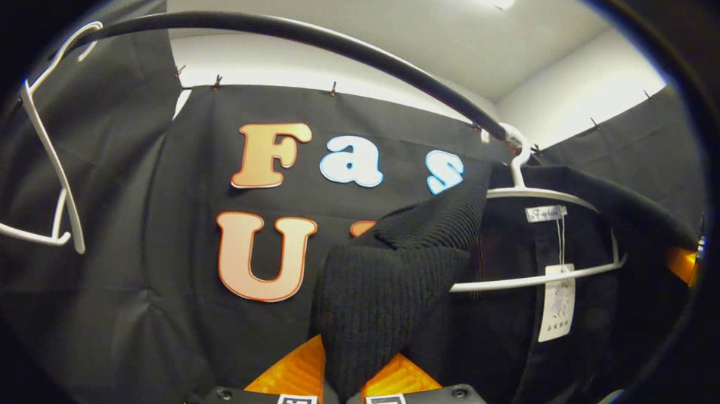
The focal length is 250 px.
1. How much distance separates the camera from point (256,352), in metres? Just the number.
0.586
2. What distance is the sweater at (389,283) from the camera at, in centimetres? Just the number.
11.1
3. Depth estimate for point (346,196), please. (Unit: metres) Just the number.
0.819
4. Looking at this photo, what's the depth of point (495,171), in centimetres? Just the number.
21.4
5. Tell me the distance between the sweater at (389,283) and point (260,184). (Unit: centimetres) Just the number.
75.0
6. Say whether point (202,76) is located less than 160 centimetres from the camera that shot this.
Yep
